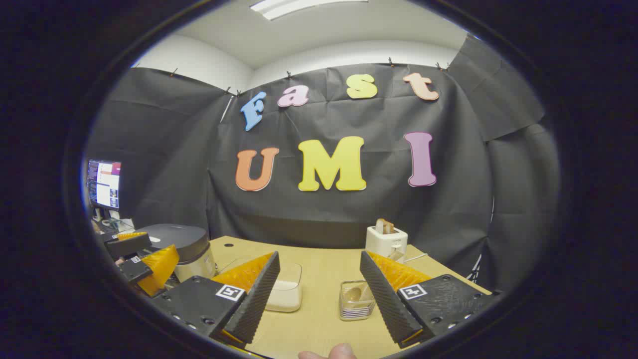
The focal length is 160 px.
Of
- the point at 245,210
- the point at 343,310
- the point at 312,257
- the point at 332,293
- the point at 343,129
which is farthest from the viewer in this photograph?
the point at 245,210

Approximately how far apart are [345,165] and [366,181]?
137 mm

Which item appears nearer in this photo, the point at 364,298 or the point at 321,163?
the point at 364,298

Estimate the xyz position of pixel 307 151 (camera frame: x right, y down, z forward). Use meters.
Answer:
(-0.049, -0.269, 0.867)

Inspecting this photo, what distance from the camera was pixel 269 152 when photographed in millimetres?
960

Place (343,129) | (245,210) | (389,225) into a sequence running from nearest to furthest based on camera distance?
1. (389,225)
2. (343,129)
3. (245,210)

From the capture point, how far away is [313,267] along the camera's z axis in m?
0.595

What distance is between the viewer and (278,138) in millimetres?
955

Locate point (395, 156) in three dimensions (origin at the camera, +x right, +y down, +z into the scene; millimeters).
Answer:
(373, -206, 703)

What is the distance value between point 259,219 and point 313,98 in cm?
93.4

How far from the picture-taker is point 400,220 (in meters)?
0.715

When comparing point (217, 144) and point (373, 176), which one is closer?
point (373, 176)

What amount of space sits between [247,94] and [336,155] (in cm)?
110.9

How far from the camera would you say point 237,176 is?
1.019 metres

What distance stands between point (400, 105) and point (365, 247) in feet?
2.918

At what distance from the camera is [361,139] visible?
0.770 meters

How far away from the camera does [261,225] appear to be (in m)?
0.919

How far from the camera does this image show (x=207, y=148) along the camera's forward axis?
1009 mm

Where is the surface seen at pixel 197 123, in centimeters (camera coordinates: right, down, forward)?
(-91.3, -61.4, 88.9)

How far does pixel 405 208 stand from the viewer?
0.705m

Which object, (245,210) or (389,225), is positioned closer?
(389,225)

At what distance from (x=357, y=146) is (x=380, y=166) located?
0.164 meters

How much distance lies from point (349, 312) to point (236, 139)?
132.1cm
